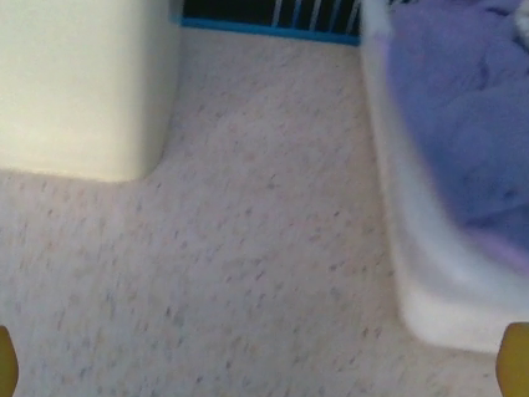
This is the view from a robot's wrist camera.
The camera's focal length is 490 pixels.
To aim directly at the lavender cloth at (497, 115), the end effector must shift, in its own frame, down.
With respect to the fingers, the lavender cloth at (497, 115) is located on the right.
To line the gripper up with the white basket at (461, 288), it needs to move 6.6 cm right.
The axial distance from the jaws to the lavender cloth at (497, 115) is 21.5 cm.
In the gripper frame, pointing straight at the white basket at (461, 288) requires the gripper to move down.
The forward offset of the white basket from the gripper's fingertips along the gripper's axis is 5.4 cm.
